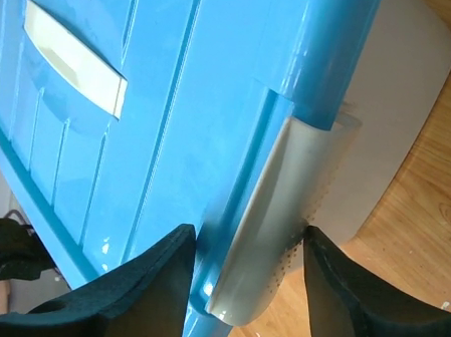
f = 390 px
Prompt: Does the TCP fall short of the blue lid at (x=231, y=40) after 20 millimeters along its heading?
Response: yes

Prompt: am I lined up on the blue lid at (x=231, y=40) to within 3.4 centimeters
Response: no

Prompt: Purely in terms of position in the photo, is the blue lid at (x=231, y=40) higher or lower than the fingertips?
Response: higher

